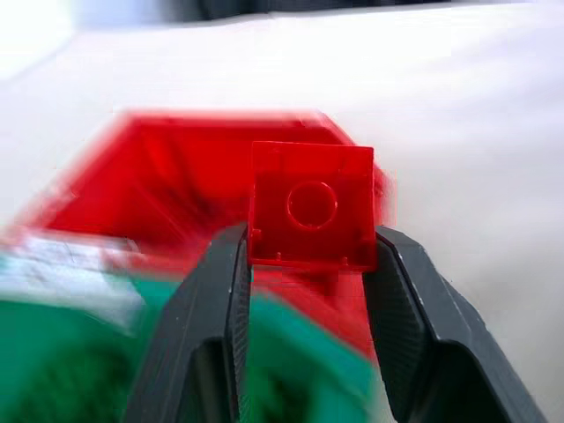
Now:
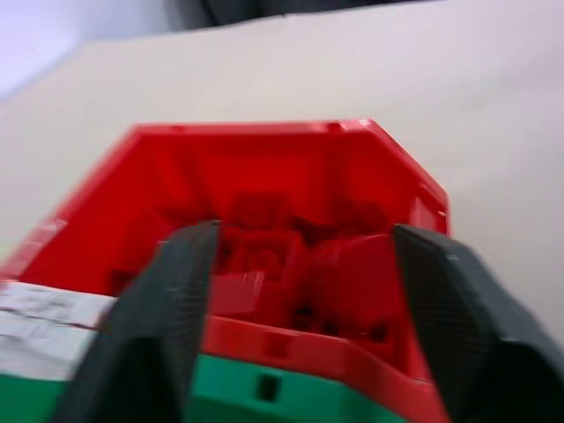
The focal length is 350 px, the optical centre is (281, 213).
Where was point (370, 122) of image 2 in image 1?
[324, 121]
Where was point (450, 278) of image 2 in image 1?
on the gripper
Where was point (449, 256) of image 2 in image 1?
on the gripper
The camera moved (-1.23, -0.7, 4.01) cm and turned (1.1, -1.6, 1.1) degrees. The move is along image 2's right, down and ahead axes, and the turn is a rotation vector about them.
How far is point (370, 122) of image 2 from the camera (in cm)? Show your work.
Same point in image 1: (324, 121)
Lens distortion: small
Without the rotation = (324, 121) rotated by (-1.1, 1.6, -1.1) degrees = (332, 127)
Shift in x = 332 − 370 = -38 px
Pixels from centre = 332 − 281 = 51 px
Depth = (focal length × move right − pixels from centre × move ahead) ÷ shift = (350 × (-1.23) − 51 × 4.01) ÷ (-38) = (-430.5 − 204.51) ÷ (-38) = -635.01 ÷ (-38) = 16.7 cm
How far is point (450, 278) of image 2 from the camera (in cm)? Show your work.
Same point in image 1: it moves with the camera, so can't triangulate
Estimated depth ≈ 6.9 cm
